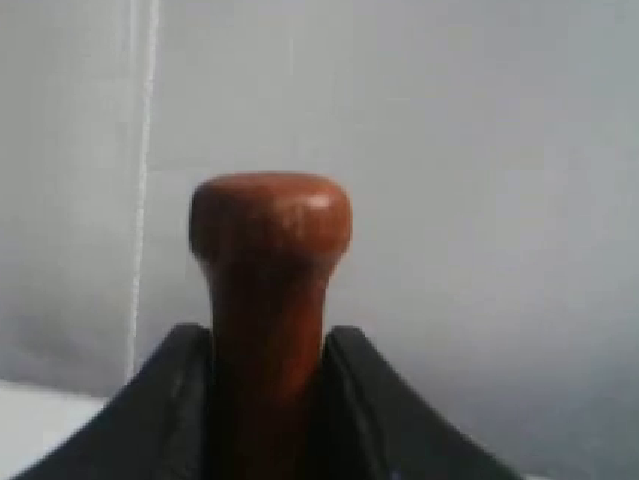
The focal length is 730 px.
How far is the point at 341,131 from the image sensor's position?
1.783 feet

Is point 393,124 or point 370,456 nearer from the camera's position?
point 370,456

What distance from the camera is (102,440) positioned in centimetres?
7.9

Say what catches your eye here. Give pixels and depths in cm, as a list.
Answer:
- reddish-brown pestle [270,242]: 10.1 cm

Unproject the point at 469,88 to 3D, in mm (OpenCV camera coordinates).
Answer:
(104, -105, 519)

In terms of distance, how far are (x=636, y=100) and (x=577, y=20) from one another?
0.216 ft

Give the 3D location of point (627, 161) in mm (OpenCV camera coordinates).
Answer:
(206, -53, 514)

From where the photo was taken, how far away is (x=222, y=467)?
0.074 metres

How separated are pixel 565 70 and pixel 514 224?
11.0 centimetres

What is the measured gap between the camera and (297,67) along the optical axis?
0.534 metres

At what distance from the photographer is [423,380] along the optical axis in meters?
0.585

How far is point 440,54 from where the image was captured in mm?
515

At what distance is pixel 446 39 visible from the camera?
0.512 meters

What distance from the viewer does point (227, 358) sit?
105 millimetres

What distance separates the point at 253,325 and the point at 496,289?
18.59 inches

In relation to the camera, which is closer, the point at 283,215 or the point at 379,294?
the point at 283,215

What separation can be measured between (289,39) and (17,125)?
226mm

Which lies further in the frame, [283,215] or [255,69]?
[255,69]
